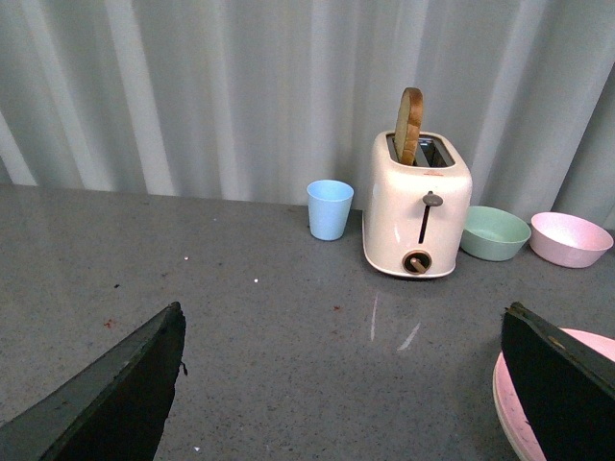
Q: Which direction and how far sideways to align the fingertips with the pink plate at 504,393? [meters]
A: Right: 0.192 meters
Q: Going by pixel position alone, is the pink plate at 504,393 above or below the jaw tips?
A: Below
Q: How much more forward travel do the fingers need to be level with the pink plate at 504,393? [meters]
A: 0.177 meters
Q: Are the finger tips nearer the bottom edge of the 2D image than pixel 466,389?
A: No
